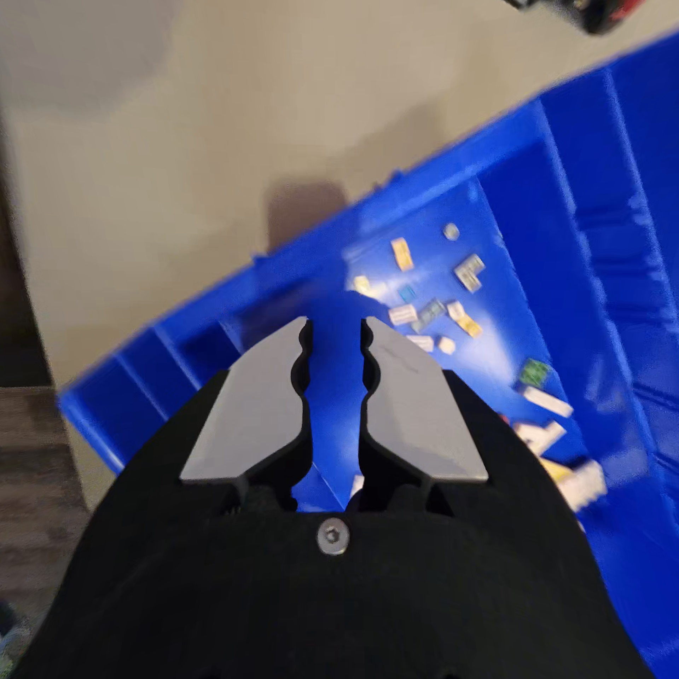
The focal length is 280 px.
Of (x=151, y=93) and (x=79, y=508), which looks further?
(x=79, y=508)

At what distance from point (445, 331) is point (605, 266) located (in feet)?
0.273

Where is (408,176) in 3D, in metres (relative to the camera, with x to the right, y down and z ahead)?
(0.030, -0.070, 0.122)

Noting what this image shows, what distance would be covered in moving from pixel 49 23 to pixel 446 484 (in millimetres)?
281

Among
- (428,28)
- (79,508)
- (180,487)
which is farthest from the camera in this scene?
(79,508)

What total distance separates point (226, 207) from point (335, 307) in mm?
90

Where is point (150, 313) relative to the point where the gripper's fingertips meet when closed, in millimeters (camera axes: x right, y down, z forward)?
(-124, -9, 44)

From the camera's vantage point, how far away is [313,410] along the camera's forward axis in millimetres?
203

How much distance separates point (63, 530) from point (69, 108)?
71.98 inches

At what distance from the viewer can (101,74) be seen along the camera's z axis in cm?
15.7

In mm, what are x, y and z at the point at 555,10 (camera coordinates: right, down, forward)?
(114, -173, 150)

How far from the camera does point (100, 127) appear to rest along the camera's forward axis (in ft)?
0.535

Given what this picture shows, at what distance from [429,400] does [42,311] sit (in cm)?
24.9

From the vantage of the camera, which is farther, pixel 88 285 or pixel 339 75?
pixel 88 285

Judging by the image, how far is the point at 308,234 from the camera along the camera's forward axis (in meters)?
0.127

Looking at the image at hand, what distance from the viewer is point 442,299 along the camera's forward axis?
0.184 meters

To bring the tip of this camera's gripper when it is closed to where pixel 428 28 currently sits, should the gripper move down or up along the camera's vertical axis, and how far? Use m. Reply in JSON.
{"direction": "up", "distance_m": 0.158}

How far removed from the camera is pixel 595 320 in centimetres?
14.5

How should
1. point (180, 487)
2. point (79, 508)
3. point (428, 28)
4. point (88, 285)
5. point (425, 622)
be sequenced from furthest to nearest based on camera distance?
point (79, 508)
point (88, 285)
point (428, 28)
point (180, 487)
point (425, 622)

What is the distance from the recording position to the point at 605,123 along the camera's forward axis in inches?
3.92

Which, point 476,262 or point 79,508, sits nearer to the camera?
point 476,262

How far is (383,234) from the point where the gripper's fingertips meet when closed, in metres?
0.069

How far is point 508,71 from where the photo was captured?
0.156 m

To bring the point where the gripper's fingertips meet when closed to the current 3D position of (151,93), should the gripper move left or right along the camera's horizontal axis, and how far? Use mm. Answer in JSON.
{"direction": "left", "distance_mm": 104}

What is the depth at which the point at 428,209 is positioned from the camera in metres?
0.171

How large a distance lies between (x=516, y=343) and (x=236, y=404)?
7.26 inches

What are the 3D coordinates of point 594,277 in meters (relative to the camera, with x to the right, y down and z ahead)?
(0.119, -0.029, 0.133)
